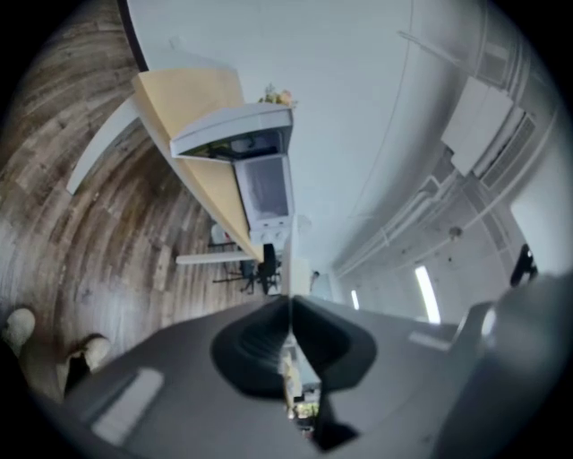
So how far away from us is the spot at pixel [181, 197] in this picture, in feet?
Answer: 3.4 feet
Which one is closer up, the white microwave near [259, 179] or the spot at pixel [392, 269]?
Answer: the white microwave near [259, 179]
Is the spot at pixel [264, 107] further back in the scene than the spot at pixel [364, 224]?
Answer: no
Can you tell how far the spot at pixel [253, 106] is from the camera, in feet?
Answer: 0.6 feet
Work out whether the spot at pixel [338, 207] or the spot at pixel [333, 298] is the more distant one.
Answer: the spot at pixel [333, 298]
